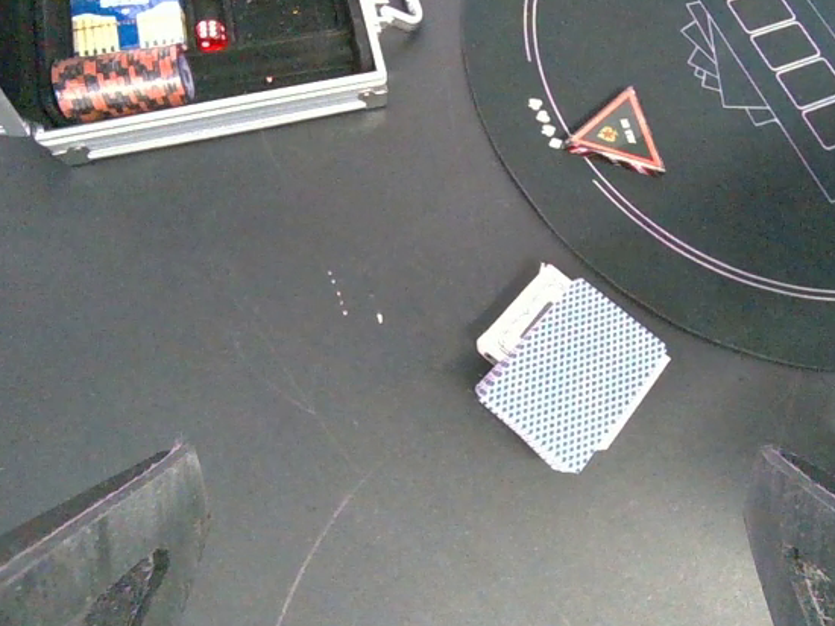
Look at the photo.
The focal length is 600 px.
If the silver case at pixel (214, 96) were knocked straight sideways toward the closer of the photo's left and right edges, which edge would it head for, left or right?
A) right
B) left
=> B
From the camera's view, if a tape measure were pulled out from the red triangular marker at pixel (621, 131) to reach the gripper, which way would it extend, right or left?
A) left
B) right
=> A
